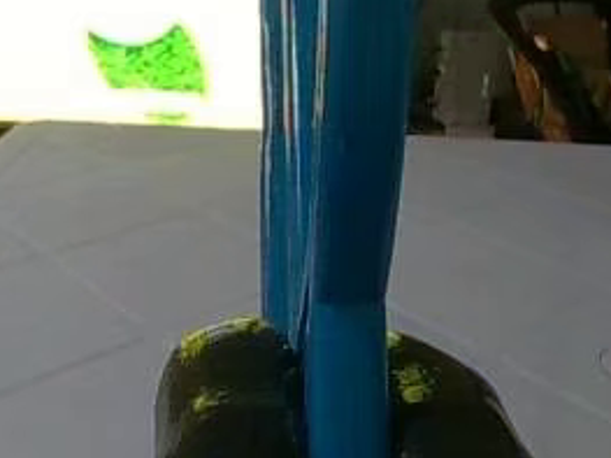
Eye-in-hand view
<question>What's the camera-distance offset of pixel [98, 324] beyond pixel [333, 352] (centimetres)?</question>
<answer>36.9 cm</answer>
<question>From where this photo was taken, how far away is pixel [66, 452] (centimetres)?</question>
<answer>33.6 cm</answer>
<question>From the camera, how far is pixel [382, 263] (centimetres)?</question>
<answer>7.5 cm</answer>
